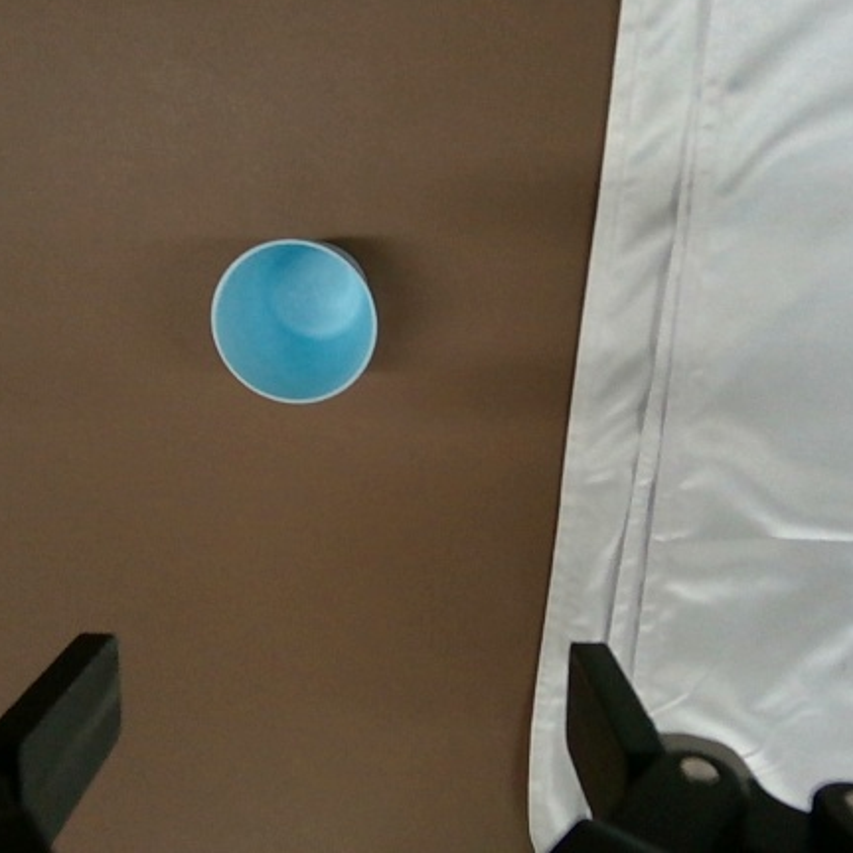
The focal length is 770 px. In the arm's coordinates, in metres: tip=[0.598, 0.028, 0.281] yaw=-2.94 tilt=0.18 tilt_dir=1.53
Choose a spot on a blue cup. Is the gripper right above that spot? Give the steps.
Blue cup: at (295, 320)
Going straight down, the gripper lands at: (396, 366)
Offset right in the picture ~ -0.057 m
Offset up in the picture ~ 0.028 m
Picture right, in the arm's axes = (cos(yaw), sin(yaw)) = (cos(-2.94), sin(-2.94)) = (-0.980, -0.200)
Picture up, in the arm's axes = (-sin(yaw), cos(yaw)) = (0.200, -0.980)
Move = offset right * picture right + offset up * picture up = -0.057 * (-0.980, -0.200) + 0.028 * (0.200, -0.980) = (0.061, -0.016) m
Goal = tip + move = (0.598, 0.028) + (0.061, -0.016) = (0.659, 0.012) m
Length of the move = sqrt(0.061**2 + (-0.016)**2) = 0.063 m
Lined up (within 0.02 m)? 0.063 >= 0.02, so no
